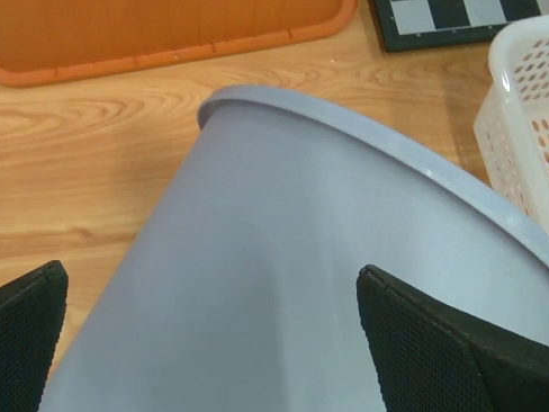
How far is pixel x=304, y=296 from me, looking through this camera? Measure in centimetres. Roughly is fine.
About 17 cm
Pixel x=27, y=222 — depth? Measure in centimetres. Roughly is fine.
About 40 cm
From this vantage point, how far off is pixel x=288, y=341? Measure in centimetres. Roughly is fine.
About 17 cm
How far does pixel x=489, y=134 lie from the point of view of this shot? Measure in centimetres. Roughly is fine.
About 44 cm
